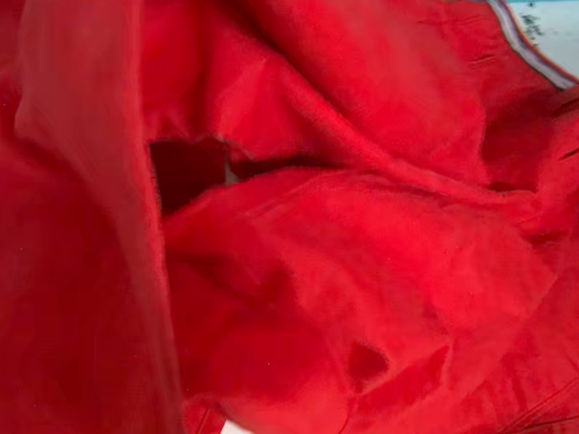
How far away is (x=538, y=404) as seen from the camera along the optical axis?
346 mm

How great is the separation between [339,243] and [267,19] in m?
0.098

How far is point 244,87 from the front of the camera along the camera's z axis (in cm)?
21.4

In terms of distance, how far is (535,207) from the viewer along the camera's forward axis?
37.6 cm

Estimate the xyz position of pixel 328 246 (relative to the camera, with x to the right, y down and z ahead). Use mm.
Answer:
(18, 14, 222)

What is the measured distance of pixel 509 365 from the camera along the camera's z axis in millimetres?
346

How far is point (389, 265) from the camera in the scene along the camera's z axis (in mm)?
244

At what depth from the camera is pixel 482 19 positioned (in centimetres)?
47.3

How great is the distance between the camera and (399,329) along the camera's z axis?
0.227m

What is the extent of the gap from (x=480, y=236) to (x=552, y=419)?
17.2 centimetres

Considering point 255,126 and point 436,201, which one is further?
point 436,201

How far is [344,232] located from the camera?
228 mm

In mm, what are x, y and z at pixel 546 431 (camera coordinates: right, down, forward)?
(193, 152, 345)

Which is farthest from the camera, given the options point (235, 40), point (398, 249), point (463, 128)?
point (463, 128)

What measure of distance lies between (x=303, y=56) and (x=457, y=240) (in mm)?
131

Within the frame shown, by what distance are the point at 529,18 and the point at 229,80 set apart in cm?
44.4

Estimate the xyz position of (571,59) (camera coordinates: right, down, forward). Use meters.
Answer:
(0.303, -0.156, 0.525)

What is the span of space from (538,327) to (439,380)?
15.1 cm

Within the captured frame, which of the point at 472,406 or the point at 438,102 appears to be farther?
the point at 472,406

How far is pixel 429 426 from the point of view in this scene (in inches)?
12.02

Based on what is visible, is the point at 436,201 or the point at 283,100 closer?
the point at 283,100

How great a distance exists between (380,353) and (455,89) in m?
0.157

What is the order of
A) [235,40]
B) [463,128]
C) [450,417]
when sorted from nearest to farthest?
[235,40] < [463,128] < [450,417]
